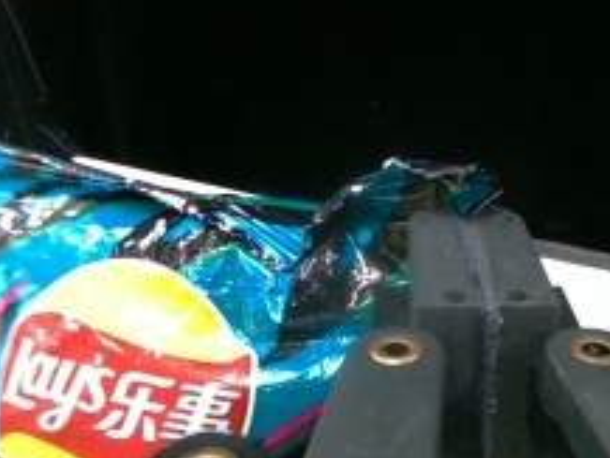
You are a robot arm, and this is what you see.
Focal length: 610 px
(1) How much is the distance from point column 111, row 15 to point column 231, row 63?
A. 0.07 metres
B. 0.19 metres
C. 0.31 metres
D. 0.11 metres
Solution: C. 0.31 metres
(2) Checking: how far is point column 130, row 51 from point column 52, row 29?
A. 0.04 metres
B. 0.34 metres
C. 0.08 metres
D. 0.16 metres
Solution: D. 0.16 metres
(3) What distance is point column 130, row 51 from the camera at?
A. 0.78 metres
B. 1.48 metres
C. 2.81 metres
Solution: B. 1.48 metres
